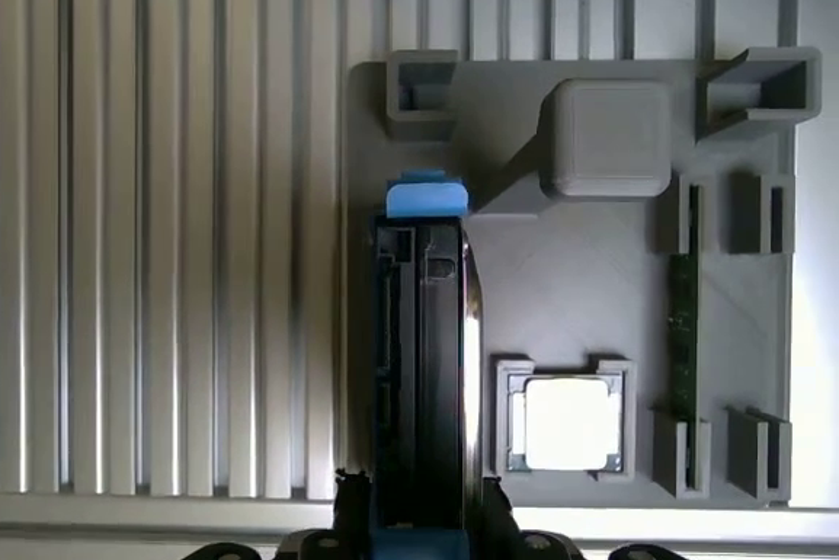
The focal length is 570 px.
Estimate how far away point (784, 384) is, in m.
0.277
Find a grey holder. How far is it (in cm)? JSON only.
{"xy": [762, 92], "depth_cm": 25.6}
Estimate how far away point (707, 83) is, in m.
0.261
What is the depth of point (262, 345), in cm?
28.7
